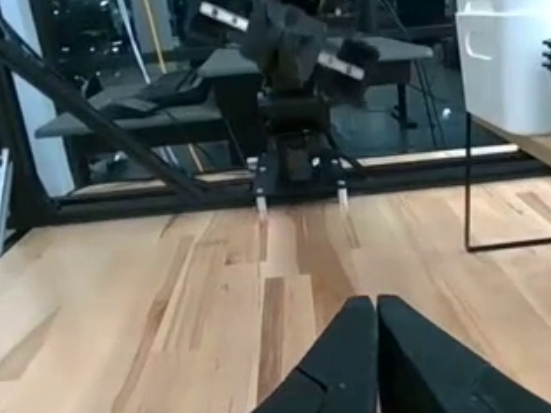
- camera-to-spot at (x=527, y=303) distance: 44.9 cm
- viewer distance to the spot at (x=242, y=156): 117.5 cm
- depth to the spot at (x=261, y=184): 76.2 cm
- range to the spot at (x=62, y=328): 51.0 cm
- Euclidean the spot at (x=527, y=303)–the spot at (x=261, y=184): 40.0 cm
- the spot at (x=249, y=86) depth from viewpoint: 112.1 cm
